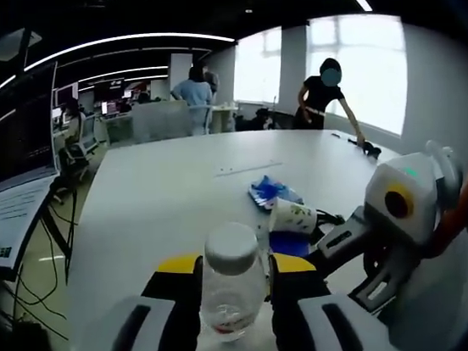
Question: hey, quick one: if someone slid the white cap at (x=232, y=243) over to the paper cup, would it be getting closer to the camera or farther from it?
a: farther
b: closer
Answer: a

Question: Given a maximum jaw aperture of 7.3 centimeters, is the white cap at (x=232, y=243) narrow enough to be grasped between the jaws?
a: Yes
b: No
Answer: a

